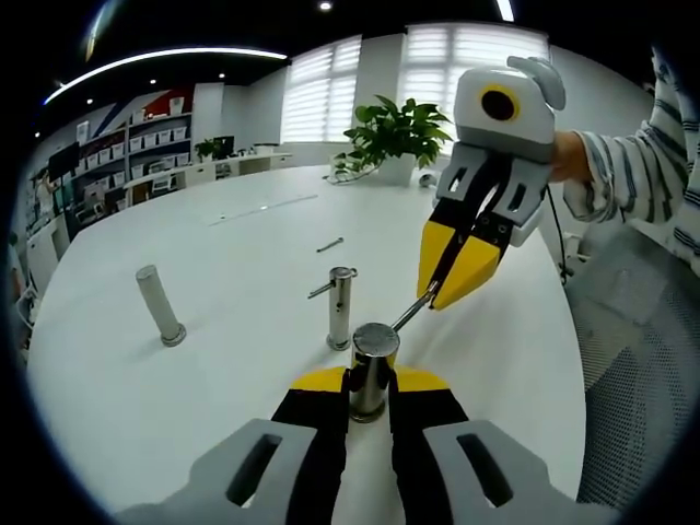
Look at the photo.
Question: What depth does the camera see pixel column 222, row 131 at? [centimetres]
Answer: 367.5 cm

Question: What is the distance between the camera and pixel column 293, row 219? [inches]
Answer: 15.7 in

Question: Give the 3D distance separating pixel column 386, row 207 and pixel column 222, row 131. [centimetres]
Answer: 525.2 cm

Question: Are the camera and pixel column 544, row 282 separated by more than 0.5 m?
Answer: no

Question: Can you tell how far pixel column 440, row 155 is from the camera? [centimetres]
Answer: 217.0 cm

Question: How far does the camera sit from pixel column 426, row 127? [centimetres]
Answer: 70.8 cm

